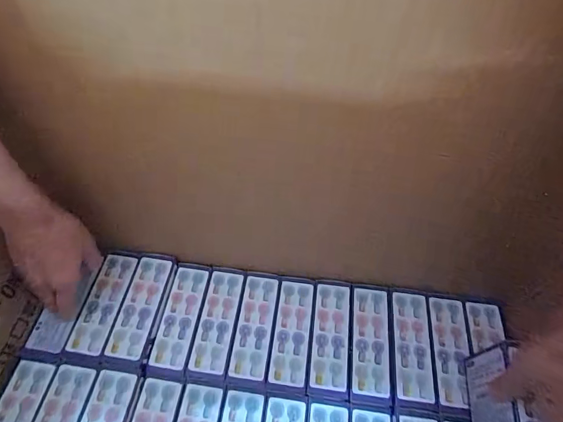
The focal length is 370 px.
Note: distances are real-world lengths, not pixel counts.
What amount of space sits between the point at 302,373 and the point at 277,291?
10.1 cm

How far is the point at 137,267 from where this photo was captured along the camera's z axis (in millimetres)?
464

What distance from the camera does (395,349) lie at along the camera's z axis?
1.405 feet

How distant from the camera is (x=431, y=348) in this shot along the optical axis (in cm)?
43.1

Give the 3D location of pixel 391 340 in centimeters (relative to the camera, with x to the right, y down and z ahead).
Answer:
(13.0, 15.3, 43.3)

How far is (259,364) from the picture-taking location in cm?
42.3

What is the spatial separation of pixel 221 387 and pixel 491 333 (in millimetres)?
326

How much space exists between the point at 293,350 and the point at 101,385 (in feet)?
0.69

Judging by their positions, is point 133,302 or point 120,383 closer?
point 120,383

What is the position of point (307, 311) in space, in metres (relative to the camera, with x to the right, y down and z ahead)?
(0.032, 0.125, 0.455)

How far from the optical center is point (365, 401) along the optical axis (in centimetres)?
40.2

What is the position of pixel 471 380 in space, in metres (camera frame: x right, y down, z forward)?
(0.208, 0.187, 0.403)

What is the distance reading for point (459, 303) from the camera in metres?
0.46

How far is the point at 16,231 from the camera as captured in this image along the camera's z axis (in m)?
0.32

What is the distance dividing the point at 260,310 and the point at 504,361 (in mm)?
263

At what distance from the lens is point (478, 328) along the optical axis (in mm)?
455

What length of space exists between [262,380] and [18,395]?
0.26 meters

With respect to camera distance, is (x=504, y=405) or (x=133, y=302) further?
(x=133, y=302)

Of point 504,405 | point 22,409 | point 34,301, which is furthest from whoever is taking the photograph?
point 34,301

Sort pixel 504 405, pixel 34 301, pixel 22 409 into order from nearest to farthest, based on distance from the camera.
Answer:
pixel 504 405 → pixel 22 409 → pixel 34 301

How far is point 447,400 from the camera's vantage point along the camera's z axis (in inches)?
15.76

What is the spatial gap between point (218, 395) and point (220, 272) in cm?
14.5
